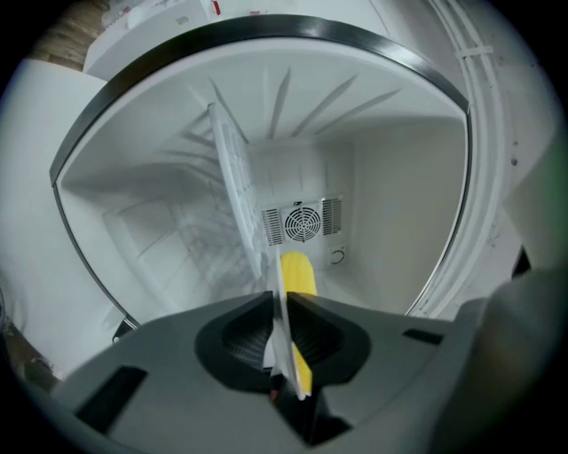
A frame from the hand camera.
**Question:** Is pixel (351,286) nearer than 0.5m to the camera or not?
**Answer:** Yes

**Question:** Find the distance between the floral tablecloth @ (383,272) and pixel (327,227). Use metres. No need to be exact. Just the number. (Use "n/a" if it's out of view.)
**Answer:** n/a

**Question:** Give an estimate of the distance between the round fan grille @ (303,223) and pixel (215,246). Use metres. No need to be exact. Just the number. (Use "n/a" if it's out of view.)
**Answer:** 0.21

